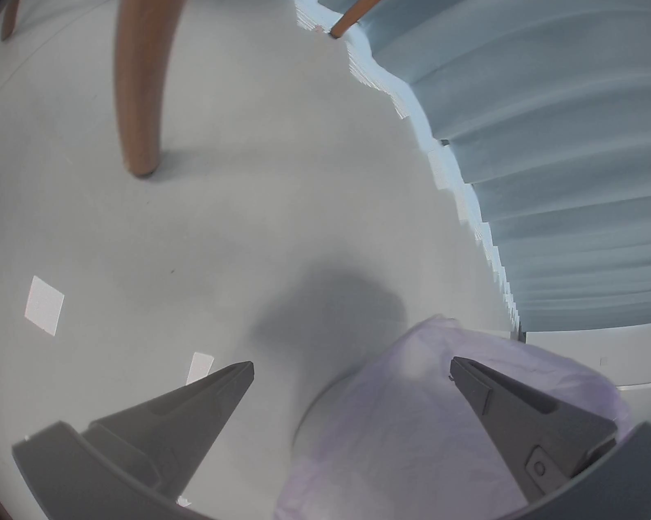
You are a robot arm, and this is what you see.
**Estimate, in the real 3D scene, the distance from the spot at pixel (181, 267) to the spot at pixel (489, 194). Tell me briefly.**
That's roughly 78cm.

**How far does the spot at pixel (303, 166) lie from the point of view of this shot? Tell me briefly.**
Roughly 22cm.

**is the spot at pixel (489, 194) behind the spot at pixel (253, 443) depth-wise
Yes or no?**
Yes

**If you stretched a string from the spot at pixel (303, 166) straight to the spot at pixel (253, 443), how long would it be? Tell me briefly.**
Just about 28cm.

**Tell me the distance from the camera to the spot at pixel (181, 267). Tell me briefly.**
Around 14cm.

